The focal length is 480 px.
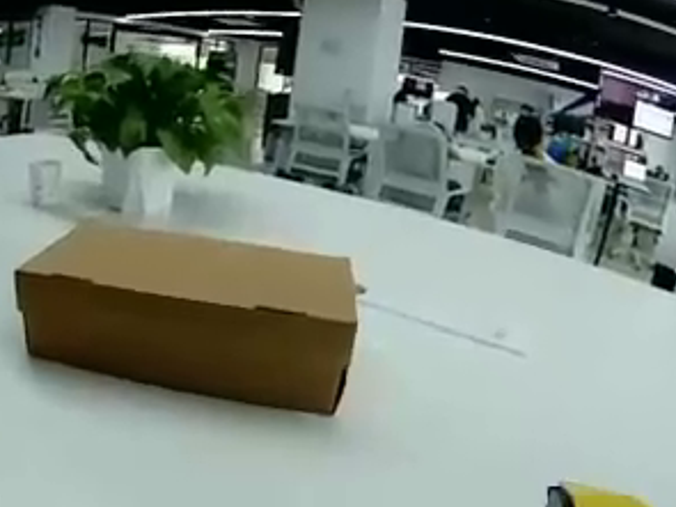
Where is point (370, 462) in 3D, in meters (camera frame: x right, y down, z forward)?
(0.028, 0.161, 0.350)

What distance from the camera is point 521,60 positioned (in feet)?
18.960

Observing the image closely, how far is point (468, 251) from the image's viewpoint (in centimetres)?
96.4

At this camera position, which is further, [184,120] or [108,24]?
[108,24]

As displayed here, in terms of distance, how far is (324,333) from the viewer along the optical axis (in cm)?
37.3

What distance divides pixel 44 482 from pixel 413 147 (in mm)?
2880

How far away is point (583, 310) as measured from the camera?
0.749m

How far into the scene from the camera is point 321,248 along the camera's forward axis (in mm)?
820

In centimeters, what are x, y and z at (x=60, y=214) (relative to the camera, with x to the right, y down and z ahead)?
(-49.4, -7.2, 76.4)

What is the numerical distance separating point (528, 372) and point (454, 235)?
0.571 metres

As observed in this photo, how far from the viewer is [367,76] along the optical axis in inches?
220.22

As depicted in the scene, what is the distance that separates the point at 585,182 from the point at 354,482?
7.348 feet

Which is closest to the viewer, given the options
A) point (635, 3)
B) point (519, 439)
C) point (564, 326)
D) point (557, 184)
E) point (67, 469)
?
point (67, 469)

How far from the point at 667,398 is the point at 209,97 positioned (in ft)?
2.818

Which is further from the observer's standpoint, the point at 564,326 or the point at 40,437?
the point at 564,326

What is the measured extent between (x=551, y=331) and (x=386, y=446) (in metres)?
0.391

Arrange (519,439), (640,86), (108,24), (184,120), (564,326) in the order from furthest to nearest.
(108,24) → (640,86) → (184,120) → (564,326) → (519,439)

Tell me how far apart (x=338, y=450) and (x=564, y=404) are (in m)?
0.271

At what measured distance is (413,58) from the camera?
6.202 metres

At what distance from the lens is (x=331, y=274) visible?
46.3 cm

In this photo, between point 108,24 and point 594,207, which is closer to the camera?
point 594,207

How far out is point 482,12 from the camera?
18.555ft

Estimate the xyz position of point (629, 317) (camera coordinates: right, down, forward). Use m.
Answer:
(0.531, 0.111, 0.757)
